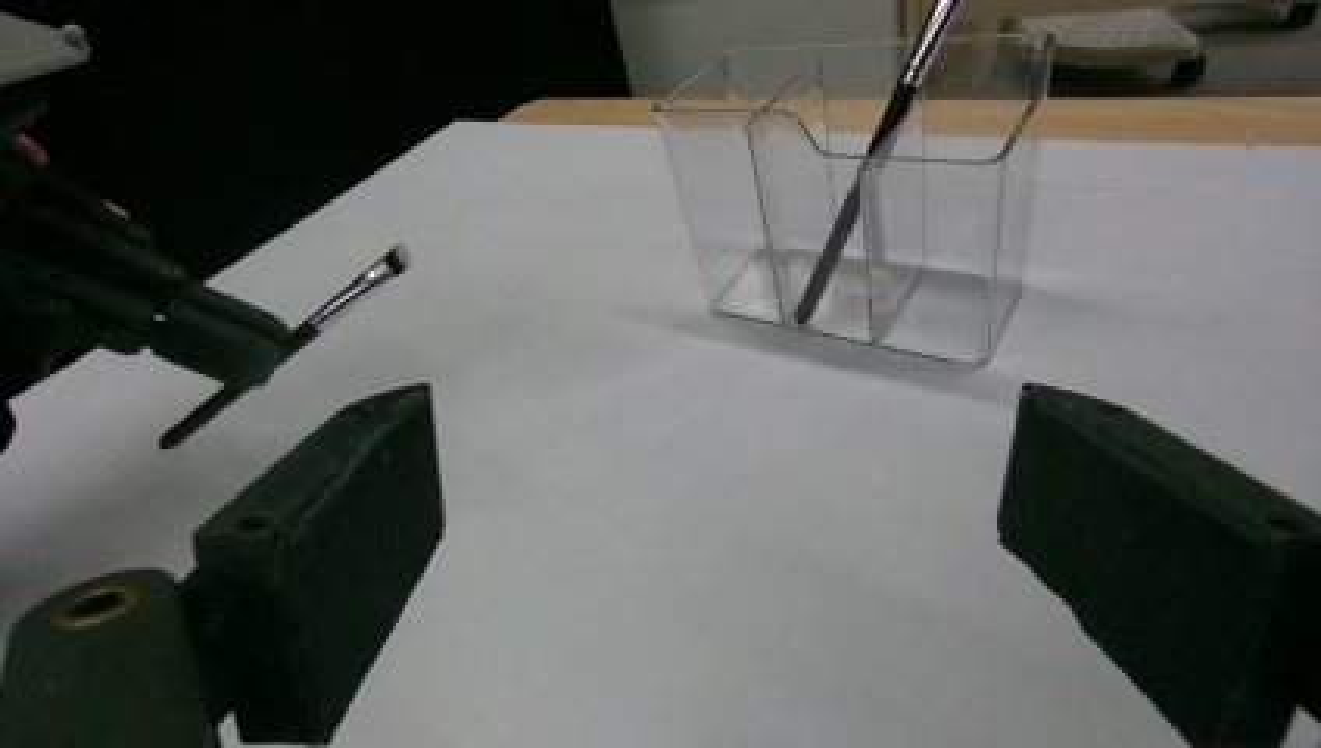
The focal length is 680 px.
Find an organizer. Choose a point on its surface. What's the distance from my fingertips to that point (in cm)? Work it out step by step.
Where the fingertips would meet: pixel (712, 425), depth ≈ 11.2 cm
Organizer: pixel (767, 119), depth ≈ 23.2 cm
Ahead = object depth − fingertip depth = 23.2 − 11.2 = 12.0 cm
Right of the fingertips ≈ 2.9 cm
Down from the fingertips ≈ -9.6 cm
Straight-line distance = √(ahead² + right² + down²) = √(12.0² + 2.9² + (-9.6)²) = 15.6 cm
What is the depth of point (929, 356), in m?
0.264
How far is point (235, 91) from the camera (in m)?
1.178
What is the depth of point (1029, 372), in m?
0.247
